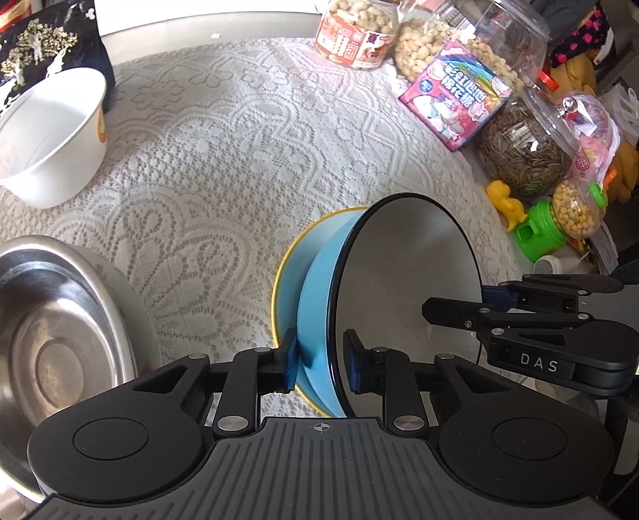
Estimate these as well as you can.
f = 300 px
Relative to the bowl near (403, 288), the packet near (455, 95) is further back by 16.9 cm.
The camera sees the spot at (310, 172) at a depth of 30.2 cm.
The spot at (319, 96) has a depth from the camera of 35.8 cm.
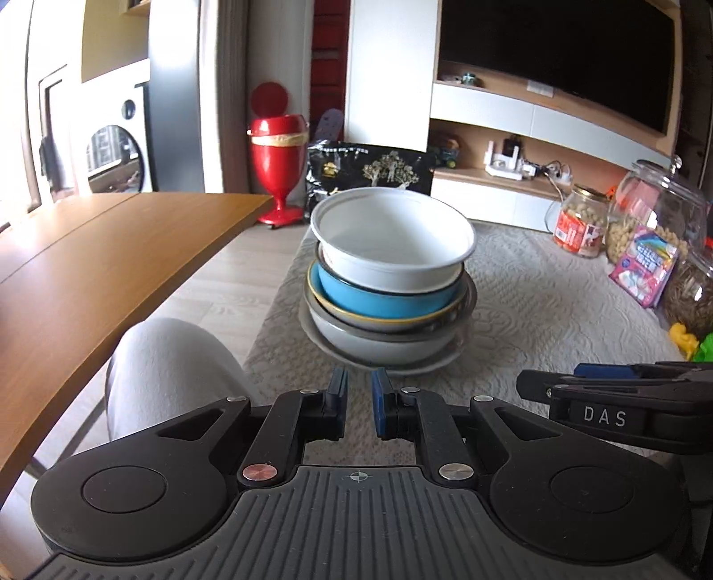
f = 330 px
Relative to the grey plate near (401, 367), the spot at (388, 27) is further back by 103.1 cm.
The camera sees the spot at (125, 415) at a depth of 15.2 cm.
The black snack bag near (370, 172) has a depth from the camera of 57.9 cm.
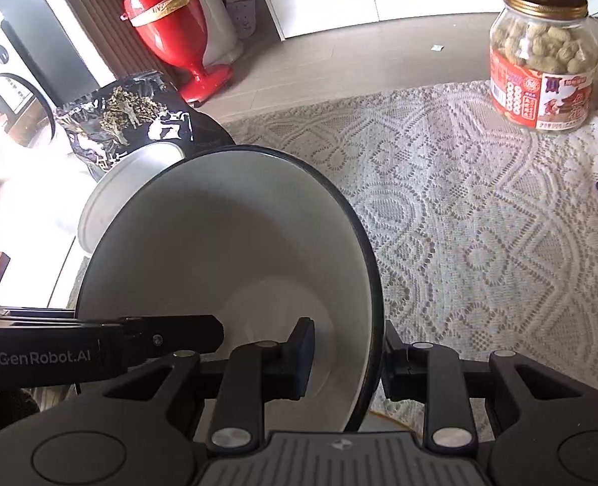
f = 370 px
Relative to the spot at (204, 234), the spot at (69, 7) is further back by 81.3 cm.
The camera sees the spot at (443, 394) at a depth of 6.7 cm.
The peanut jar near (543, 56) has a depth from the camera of 26.7 cm.
